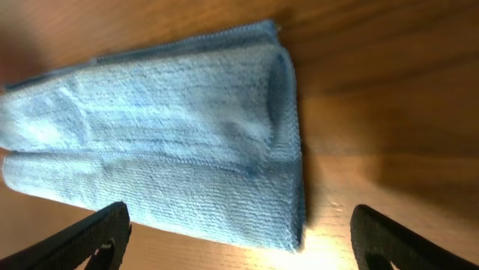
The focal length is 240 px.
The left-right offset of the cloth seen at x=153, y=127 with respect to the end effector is 0.051m to the left.
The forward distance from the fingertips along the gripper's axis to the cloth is 0.063m.
